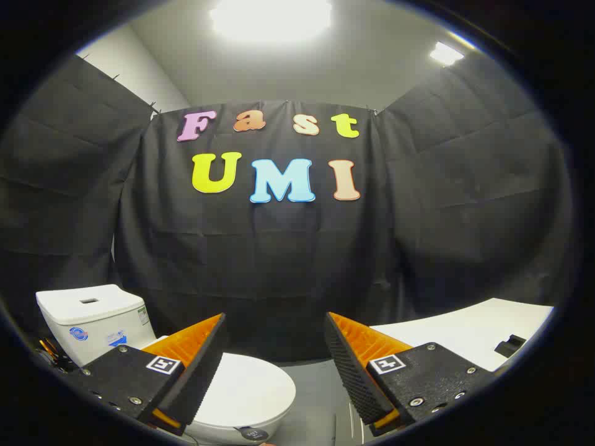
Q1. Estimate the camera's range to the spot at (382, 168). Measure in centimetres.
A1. ~117.8 cm.

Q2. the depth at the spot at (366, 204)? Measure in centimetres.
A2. ~113.2 cm.

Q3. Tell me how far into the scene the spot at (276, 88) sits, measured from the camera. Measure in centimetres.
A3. ~203.1 cm.

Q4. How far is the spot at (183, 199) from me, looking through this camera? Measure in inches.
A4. ~40.3 in.

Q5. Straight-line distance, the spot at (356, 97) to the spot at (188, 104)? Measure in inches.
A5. ~92.4 in.

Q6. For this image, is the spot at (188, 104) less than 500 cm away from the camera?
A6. Yes.

